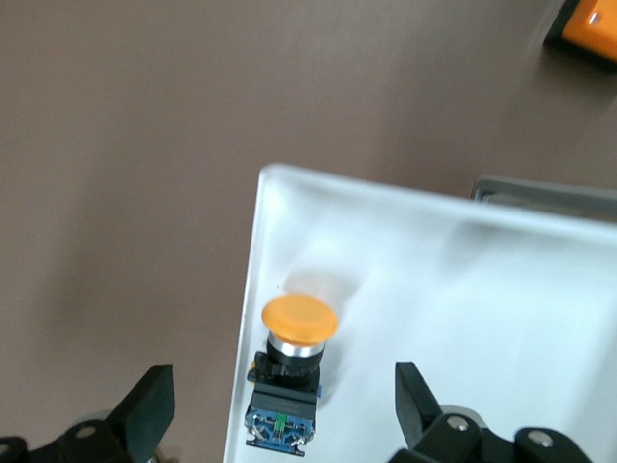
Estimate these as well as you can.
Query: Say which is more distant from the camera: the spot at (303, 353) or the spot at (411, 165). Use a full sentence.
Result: In terms of distance to the camera, between the spot at (303, 353) and the spot at (411, 165) the larger belongs to the spot at (411, 165).
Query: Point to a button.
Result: (286, 382)
